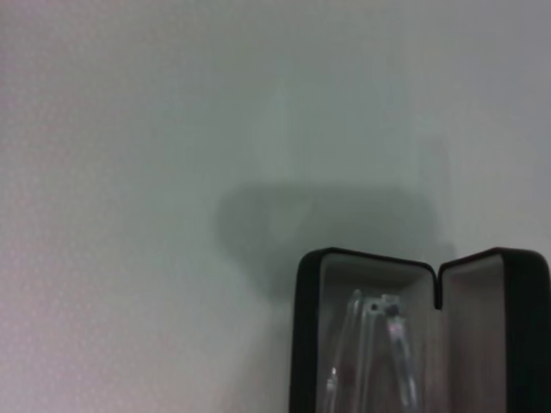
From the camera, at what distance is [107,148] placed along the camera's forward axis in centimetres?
20.4

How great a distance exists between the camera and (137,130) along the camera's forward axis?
208 millimetres

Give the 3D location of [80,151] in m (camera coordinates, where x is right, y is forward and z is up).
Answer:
(-0.077, 0.201, 0.022)

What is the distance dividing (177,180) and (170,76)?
0.044 meters

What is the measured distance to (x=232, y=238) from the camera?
21.2 centimetres

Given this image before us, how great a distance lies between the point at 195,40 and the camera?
0.730 ft

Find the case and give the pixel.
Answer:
(362, 268)

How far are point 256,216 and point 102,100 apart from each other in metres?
0.076

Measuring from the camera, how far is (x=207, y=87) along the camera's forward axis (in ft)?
0.720

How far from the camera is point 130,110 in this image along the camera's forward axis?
20.8 centimetres

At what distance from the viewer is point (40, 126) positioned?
0.649 feet

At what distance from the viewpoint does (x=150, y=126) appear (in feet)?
0.687

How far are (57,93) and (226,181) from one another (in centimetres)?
7.2

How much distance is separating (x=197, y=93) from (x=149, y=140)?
0.095 feet

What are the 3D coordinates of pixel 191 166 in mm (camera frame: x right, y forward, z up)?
(-36, 211, 17)
